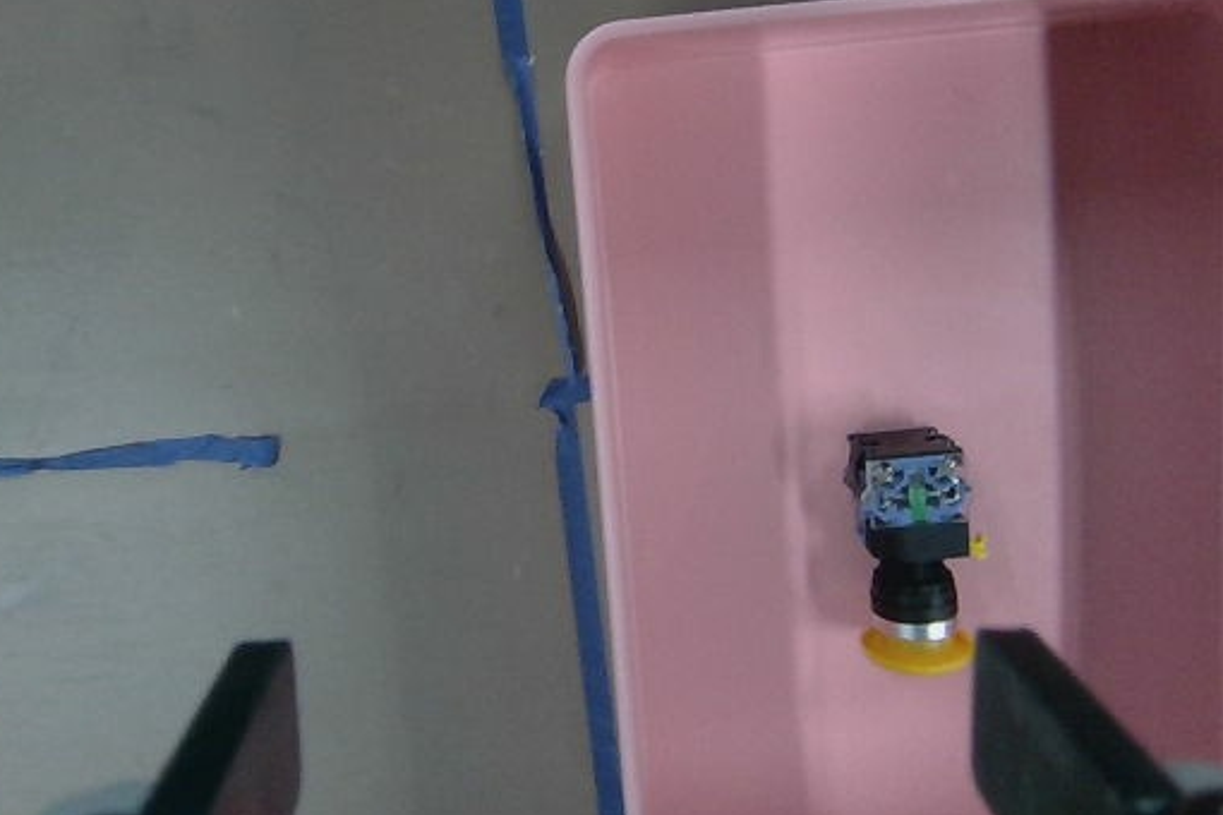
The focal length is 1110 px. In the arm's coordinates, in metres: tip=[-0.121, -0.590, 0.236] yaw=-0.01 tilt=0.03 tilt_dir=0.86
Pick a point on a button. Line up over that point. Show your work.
Button: pixel (912, 554)
Going straight down, the gripper lands at: (572, 370)
Offset right in the image ≈ 0.110 m
Offset up in the image ≈ -0.059 m
Image right, in the arm's axes = (cos(yaw), sin(yaw)) = (cos(-0.01), sin(-0.01)) = (1.000, -0.010)
Image up, in the arm's axes = (-sin(yaw), cos(yaw)) = (0.010, 1.000)
Move = offset right × image right + offset up × image up = 0.110 × (1.000, -0.010) + (-0.059) × (0.010, 1.000) = (0.109, -0.060) m
Goal = tip + move = (-0.121, -0.590) + (0.109, -0.060) = (-0.012, -0.650) m
Length of the move = √(0.109² + (-0.060)²) = 0.124 m
Already lined up (within 0.02 m)? 0.124 ≥ 0.02, so no
